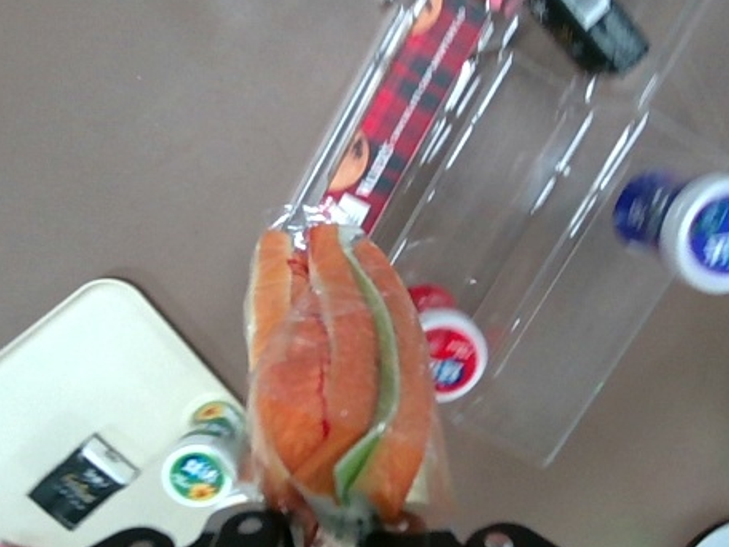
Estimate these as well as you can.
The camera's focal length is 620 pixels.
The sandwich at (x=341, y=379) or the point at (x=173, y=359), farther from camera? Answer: The point at (x=173, y=359).
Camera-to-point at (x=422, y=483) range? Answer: ~13.0 cm.
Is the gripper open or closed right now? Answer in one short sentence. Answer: It is closed around the item it is holding.
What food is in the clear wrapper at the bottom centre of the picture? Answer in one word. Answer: Sandwich
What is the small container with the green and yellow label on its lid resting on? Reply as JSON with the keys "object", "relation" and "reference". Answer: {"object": "container with green and yellow lid label", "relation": "on", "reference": "cream tray"}
